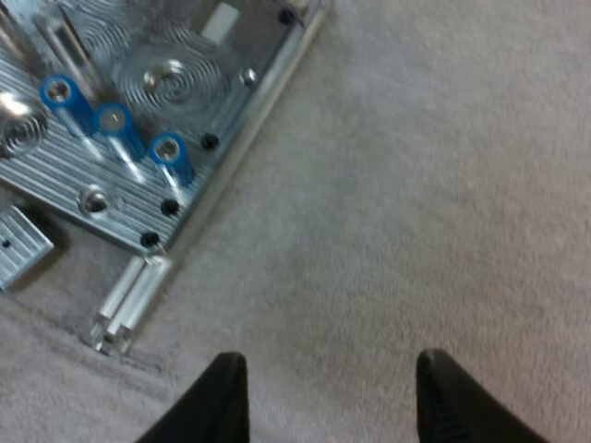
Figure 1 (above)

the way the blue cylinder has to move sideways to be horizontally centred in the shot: right.
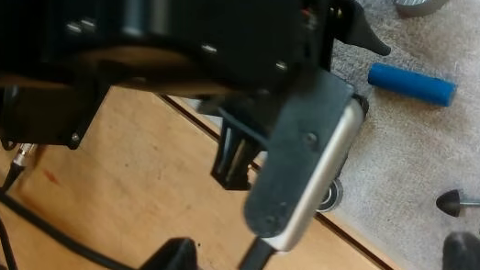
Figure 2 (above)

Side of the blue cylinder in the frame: right.
